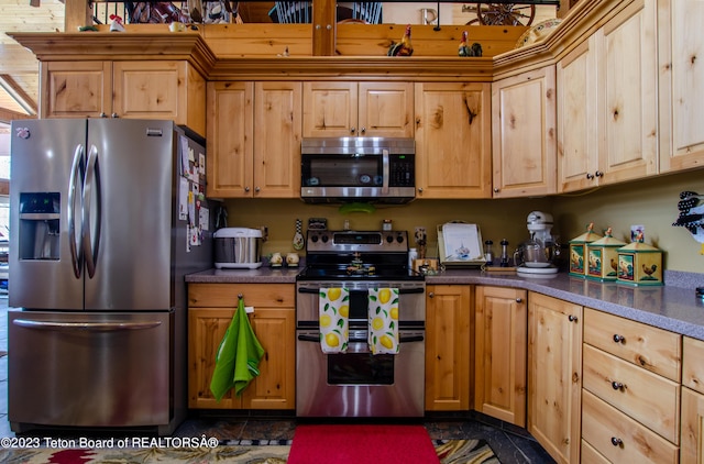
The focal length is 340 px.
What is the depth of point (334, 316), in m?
1.990
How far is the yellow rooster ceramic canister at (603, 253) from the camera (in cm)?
182.5
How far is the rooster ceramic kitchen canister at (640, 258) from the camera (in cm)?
166.1
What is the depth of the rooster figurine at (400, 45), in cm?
238.9
